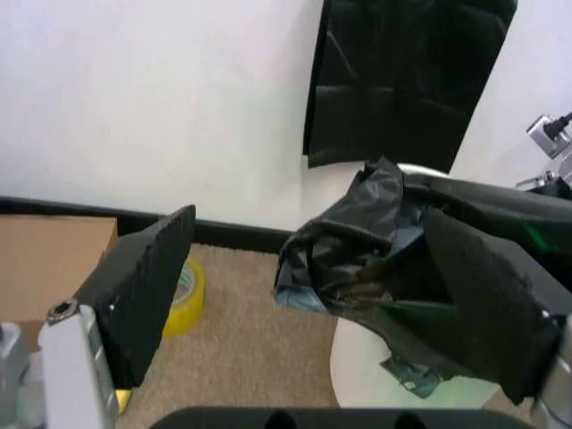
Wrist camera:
how far between the spot at pixel [356, 145] and the spot at pixel [494, 32]
a. 25.4 cm
b. 2.4 cm
c. 11.6 cm
d. 5.3 cm
a. 25.4 cm
ok so the spot at pixel [496, 94] and the spot at pixel [494, 32], which one is further away from the camera in this shot
a. the spot at pixel [496, 94]
b. the spot at pixel [494, 32]
a. the spot at pixel [496, 94]
Tell me how far it is between the spot at pixel [265, 87] and the spot at pixel [496, 94].
a. 45.6 cm
b. 87.3 cm
a. 45.6 cm
Q: distance between the spot at pixel [113, 70] and the spot at pixel [134, 19]?
a. 13.9 cm
b. 8.0 cm
c. 24.1 cm
d. 4.6 cm
b. 8.0 cm
Given 80 cm, is the spot at pixel [134, 19] nearer the camera than that?
a. Yes
b. No
a. Yes
From the camera, how far is the spot at pixel [265, 87]?
a. 106.9 cm
b. 53.4 cm
c. 214.1 cm
b. 53.4 cm
Check: the spot at pixel [105, 132] nearer than 33 cm to camera?
a. No
b. Yes
a. No
